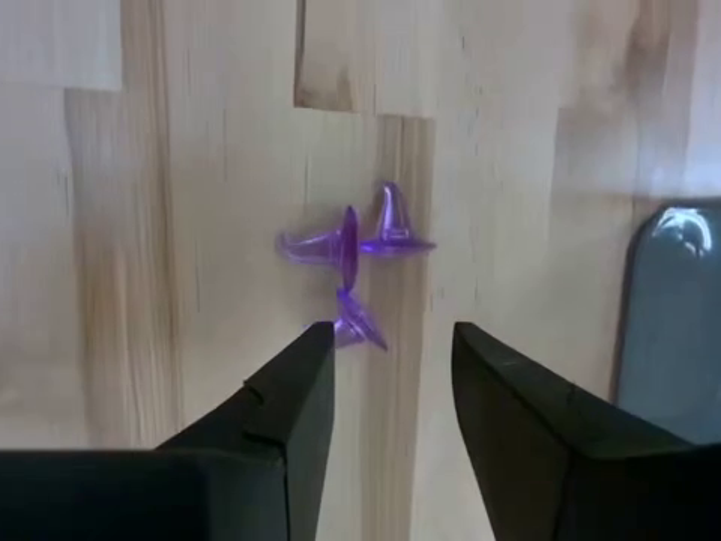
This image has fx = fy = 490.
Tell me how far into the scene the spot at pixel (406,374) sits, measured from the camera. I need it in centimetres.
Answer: ~16 cm
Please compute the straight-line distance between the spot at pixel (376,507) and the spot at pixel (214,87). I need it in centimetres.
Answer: ~14 cm
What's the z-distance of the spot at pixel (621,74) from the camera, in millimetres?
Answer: ~165 mm
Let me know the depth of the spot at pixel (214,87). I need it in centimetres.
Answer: ~13 cm
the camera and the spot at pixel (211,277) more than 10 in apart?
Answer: nope
